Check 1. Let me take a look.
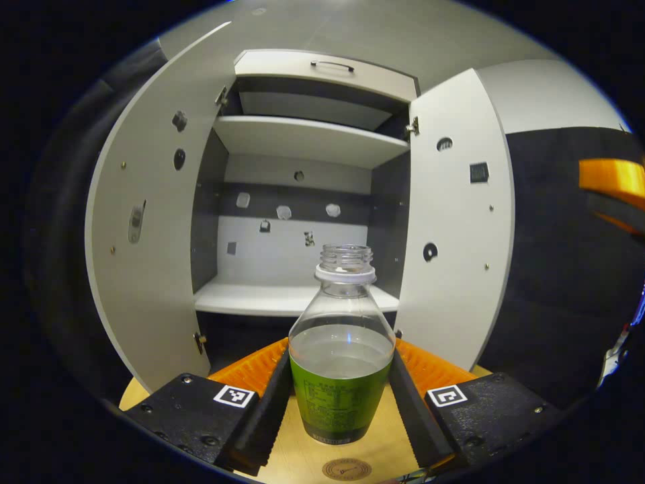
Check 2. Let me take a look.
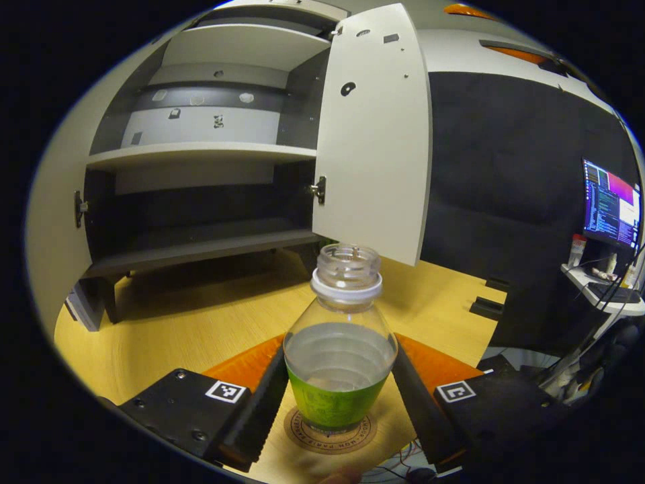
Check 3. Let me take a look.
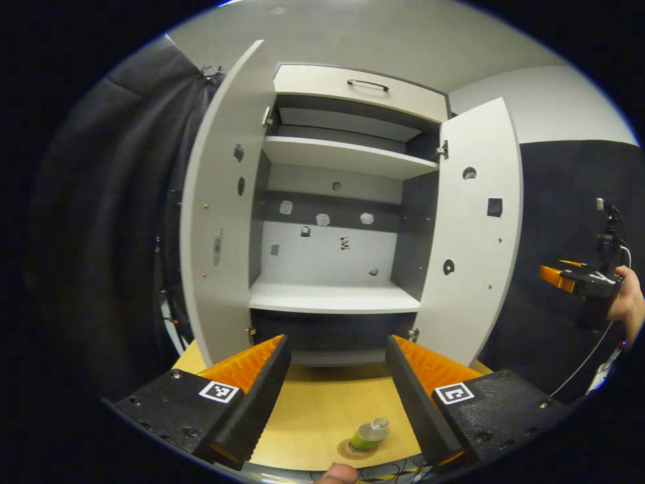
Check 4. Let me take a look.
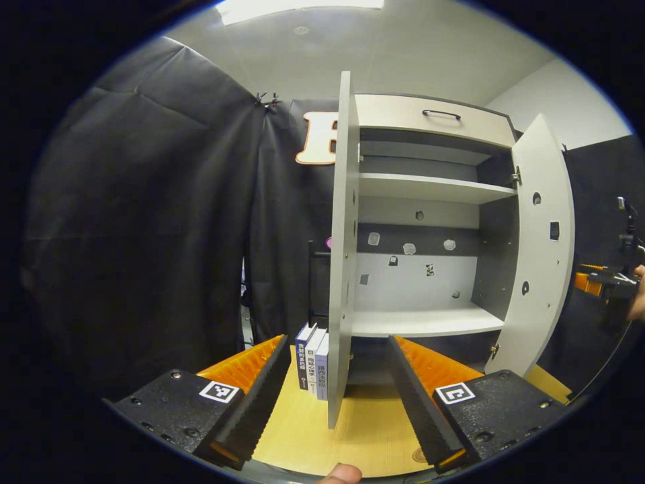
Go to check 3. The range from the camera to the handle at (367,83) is 40.7 cm.
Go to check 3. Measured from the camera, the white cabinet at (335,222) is 74.8 cm away.
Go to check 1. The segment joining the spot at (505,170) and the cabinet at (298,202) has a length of 56.6 cm.
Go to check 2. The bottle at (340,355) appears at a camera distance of 9.5 cm.
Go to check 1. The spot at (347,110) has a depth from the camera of 53.8 cm.
